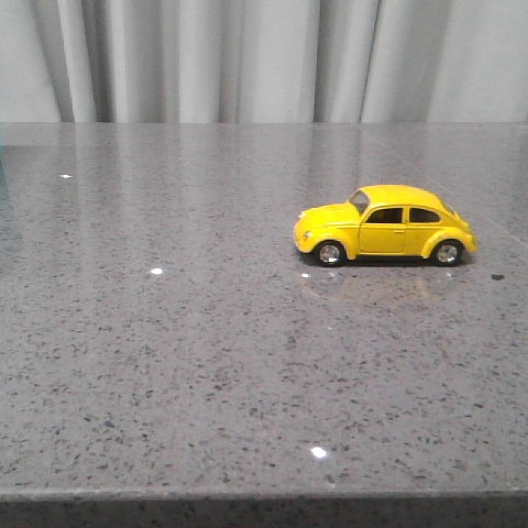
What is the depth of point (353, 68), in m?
0.726
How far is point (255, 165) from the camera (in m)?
0.801
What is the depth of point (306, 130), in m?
0.754
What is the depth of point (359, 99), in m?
0.743
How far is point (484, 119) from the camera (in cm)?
77.2
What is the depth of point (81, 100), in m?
0.749
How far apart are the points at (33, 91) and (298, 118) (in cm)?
36.3
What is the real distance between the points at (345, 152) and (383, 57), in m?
0.131
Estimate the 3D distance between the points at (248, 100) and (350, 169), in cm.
17.8
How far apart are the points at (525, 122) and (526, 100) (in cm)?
3.0
